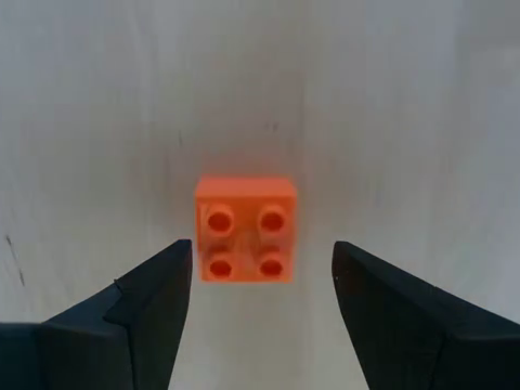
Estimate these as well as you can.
- What does the orange block at pixel (245, 206) measure across (centimeters)?
- About 3.0 cm.
